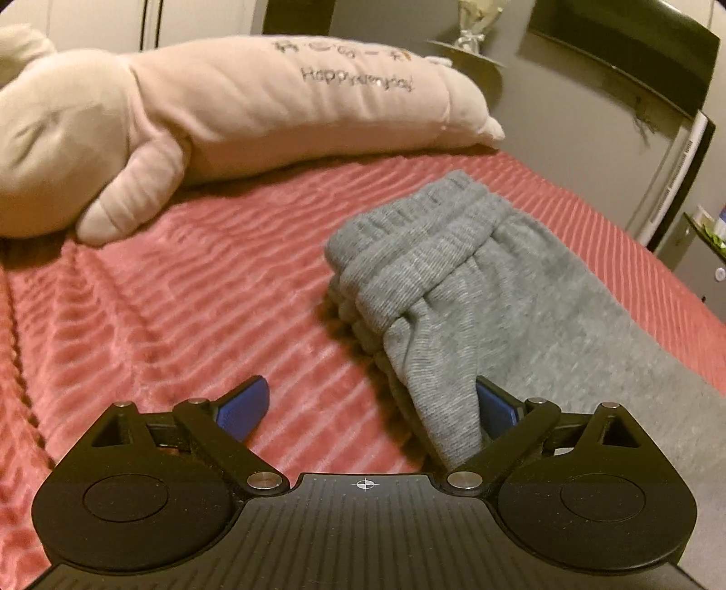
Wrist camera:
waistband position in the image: column 408, row 253
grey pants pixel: column 521, row 290
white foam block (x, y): not found
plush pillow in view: yes
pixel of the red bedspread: column 181, row 295
